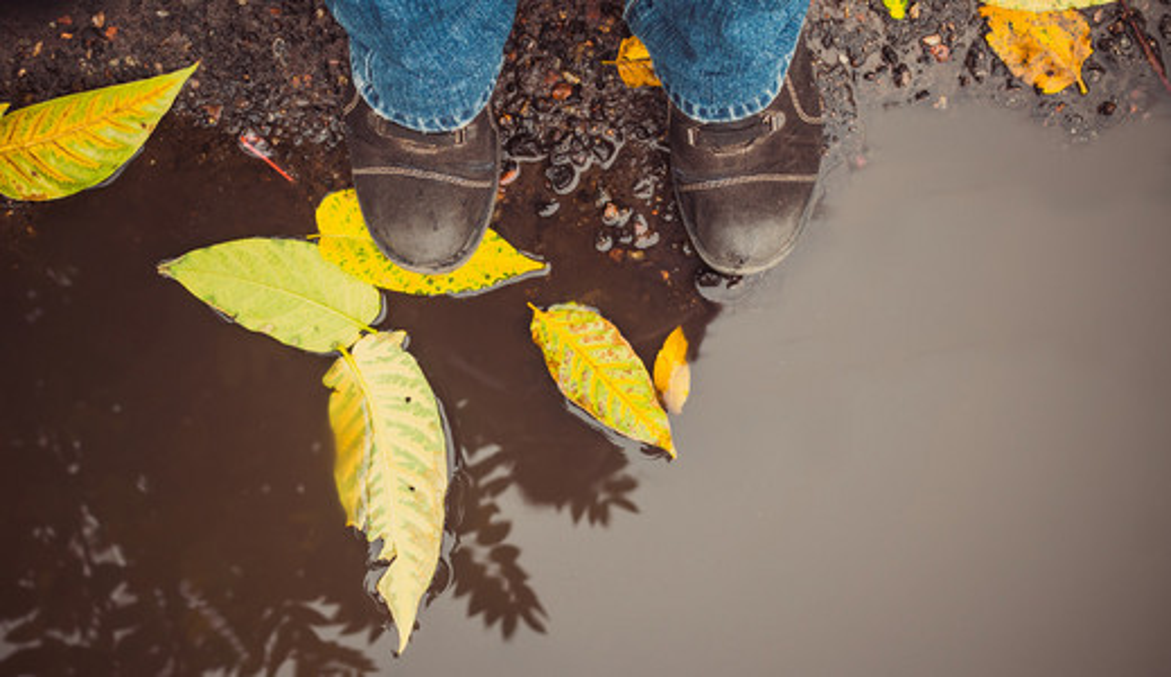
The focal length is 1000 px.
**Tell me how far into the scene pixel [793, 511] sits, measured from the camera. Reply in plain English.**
28.5 inches from the camera.

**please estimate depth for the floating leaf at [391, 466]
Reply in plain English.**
I'd say 27.1 inches.

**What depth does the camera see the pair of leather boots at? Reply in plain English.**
Roughly 27.2 inches from the viewpoint.

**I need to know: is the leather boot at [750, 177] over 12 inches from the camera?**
Yes

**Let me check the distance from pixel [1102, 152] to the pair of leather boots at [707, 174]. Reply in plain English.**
Around 11.7 inches.

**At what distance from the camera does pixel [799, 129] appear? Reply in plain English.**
It's roughly 27.4 inches from the lens.

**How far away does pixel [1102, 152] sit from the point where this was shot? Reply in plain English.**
Pixel [1102, 152] sits about 28.9 inches away.

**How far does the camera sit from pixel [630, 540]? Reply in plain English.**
28.5 inches or so.

